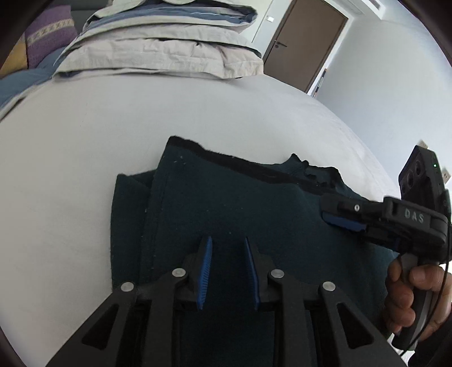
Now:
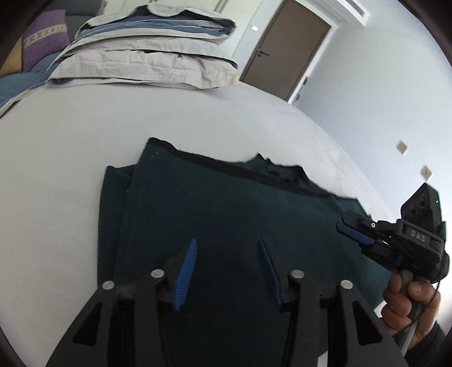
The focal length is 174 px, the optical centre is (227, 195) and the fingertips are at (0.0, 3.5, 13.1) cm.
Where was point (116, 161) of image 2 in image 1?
[131, 165]
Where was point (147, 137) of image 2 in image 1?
[168, 136]
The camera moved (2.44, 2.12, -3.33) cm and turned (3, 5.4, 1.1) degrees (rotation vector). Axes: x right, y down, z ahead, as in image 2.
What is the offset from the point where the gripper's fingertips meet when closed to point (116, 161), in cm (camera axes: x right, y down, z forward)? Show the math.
Same point in image 1: (131, 165)
Lens distortion: too large to triangulate
Estimated depth ≈ 18.6 cm
Right of the camera ≈ -14.2 cm
Down from the camera ≈ -4.4 cm
Offset = (right, down, depth) − fingertips = (-14.2, -4.4, 18.6) − (0.0, 3.5, 13.1) = (-14.2, -7.9, 5.5) cm
Between the fingers? no
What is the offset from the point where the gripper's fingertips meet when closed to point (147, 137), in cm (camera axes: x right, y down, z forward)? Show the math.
Same point in image 1: (168, 136)
Lens distortion: too large to triangulate
Estimated depth ≈ 24.0 cm
Right of the camera ≈ -12.5 cm
Down from the camera ≈ -9.0 cm
Offset = (right, down, depth) − fingertips = (-12.5, -9.0, 24.0) − (0.0, 3.5, 13.1) = (-12.5, -12.5, 10.9) cm
Between the fingers? no
